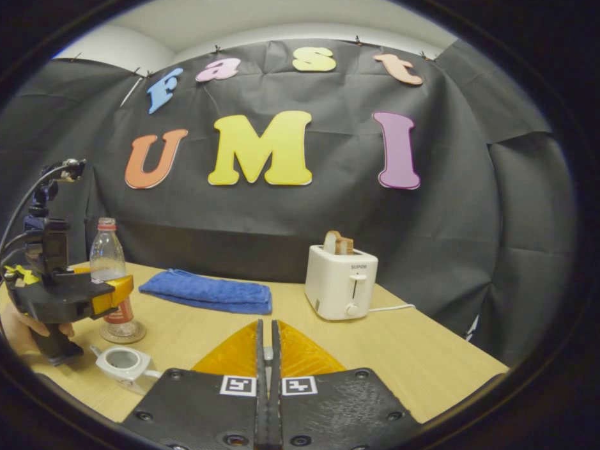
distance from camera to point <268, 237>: 62.1 cm
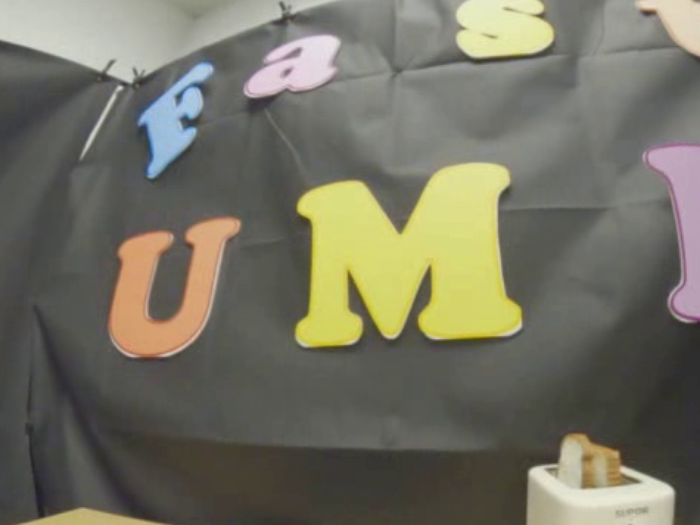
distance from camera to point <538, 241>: 65.1 cm
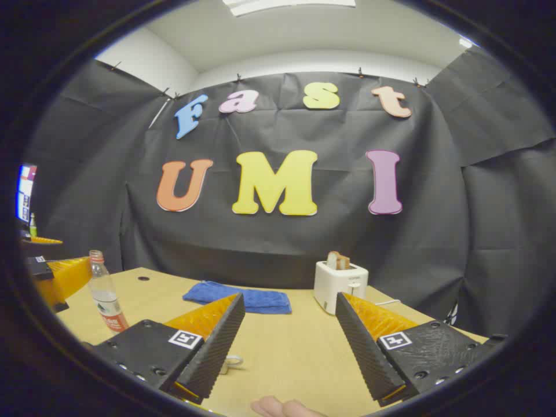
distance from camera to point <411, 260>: 59.1 cm
